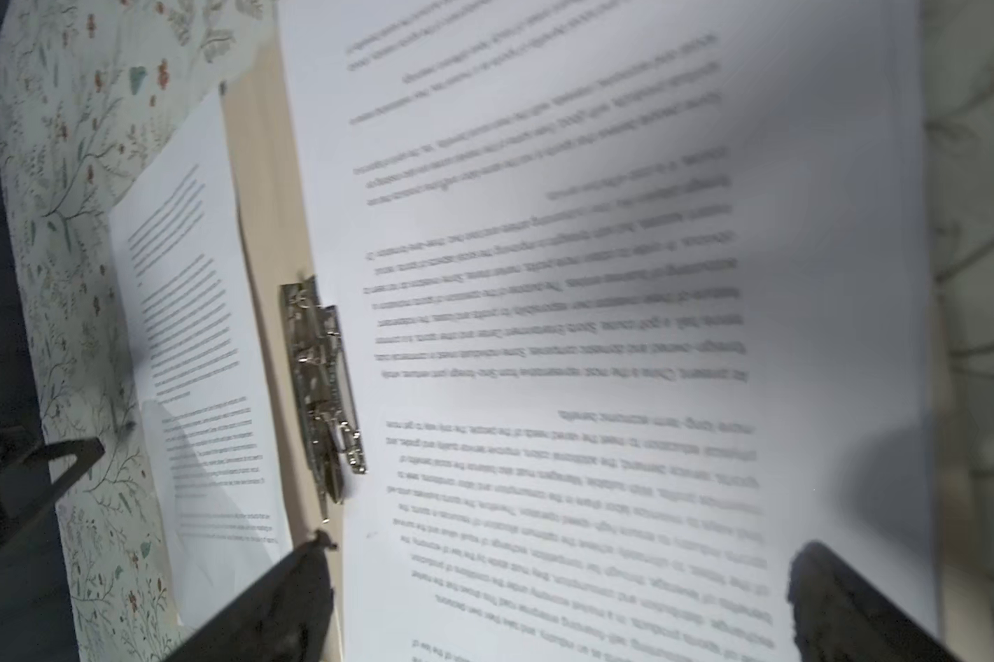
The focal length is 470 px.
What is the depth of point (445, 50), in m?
0.164
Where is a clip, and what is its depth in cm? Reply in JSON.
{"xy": [322, 386], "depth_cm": 21.7}
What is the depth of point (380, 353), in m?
0.194
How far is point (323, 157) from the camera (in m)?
0.204
